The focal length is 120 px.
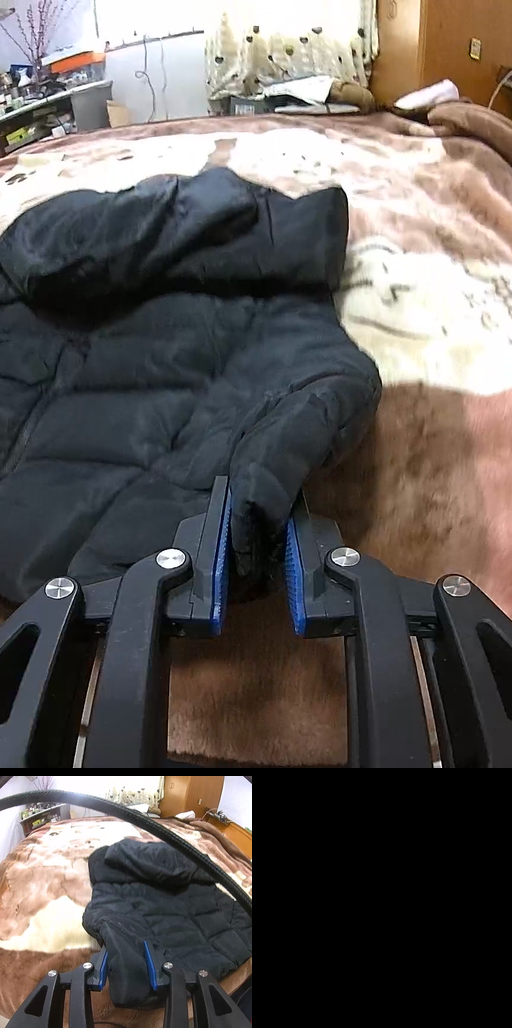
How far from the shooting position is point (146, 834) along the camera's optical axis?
68.1 cm

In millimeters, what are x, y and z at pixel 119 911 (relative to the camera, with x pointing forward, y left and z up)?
(249, 13, -20)

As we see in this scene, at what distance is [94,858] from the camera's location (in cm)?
35.3

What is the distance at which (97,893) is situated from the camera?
0.300 metres

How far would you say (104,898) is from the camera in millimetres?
284

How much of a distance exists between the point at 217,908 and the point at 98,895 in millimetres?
354

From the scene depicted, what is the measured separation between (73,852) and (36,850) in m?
0.285

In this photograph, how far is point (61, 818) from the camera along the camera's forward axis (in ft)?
3.891

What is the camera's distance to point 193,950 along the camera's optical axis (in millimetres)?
201

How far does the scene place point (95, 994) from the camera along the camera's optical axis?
6.49 inches

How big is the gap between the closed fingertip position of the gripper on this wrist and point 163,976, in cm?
6.6

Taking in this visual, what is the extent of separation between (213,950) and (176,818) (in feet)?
4.554

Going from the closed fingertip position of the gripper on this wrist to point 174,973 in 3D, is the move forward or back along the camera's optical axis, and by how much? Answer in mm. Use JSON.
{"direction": "back", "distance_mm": 64}

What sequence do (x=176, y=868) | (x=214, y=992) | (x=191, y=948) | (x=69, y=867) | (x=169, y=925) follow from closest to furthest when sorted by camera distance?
(x=214, y=992), (x=191, y=948), (x=169, y=925), (x=176, y=868), (x=69, y=867)

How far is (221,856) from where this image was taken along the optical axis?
581 millimetres

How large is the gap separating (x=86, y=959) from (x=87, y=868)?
0.313 metres

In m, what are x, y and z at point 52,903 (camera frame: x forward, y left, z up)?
(0.297, 0.211, 0.000)

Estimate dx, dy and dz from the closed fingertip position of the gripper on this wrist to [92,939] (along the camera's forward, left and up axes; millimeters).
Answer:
(122, 78, -37)

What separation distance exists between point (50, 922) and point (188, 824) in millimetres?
1350

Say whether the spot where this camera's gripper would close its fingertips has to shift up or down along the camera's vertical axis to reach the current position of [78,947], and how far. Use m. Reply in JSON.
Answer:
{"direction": "down", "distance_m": 0.052}

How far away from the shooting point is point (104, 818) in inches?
36.36

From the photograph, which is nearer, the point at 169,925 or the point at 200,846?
the point at 169,925

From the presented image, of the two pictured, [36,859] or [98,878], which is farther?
[36,859]

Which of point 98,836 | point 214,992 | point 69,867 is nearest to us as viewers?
point 214,992

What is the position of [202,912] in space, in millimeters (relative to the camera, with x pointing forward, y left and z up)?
(284, -214, -26)

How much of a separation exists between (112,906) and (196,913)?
0.220 metres
